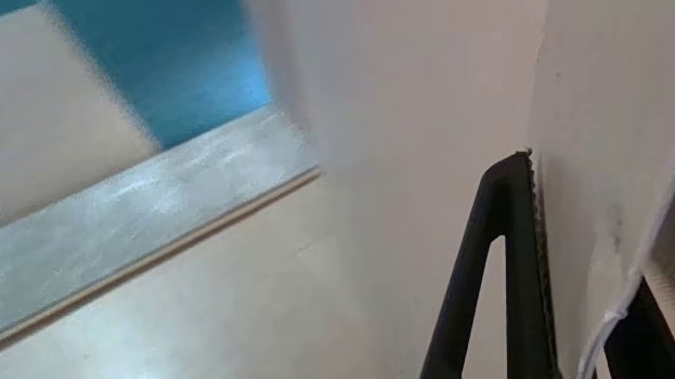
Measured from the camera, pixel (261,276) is 1.31 m away.
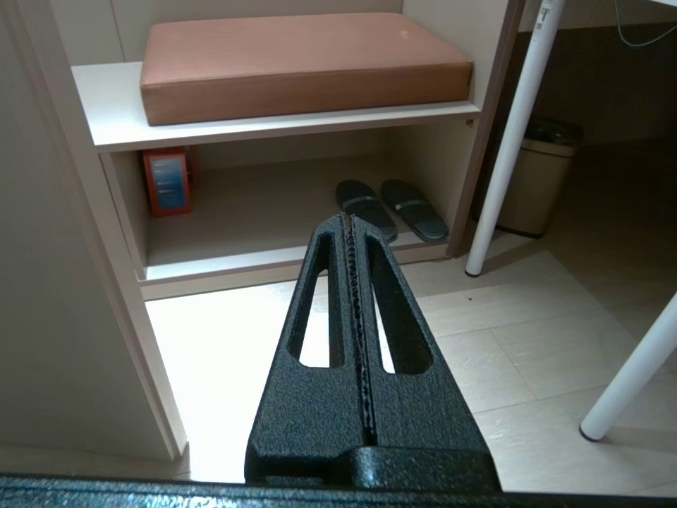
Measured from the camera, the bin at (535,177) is 1.30 m away.
